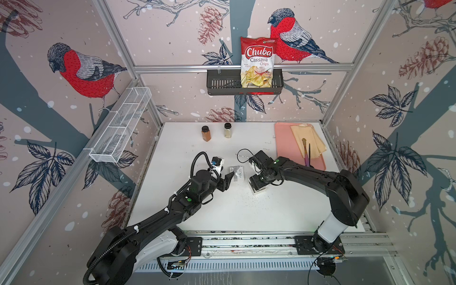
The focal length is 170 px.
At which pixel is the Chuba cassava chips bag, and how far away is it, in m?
(258, 55), 0.843 m
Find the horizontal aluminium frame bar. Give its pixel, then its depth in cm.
(325, 67), 93.5 cm
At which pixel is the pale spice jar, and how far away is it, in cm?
(227, 130), 108.3 cm
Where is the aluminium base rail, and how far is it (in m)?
(381, 245), 0.759 m
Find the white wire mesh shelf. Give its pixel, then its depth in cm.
(111, 144), 71.6 cm
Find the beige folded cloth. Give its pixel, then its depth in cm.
(302, 130), 116.3 cm
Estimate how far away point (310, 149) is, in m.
1.065
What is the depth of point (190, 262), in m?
0.716
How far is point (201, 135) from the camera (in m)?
1.111
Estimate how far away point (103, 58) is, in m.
0.752
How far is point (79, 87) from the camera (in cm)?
64.5
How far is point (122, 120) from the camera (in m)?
0.813
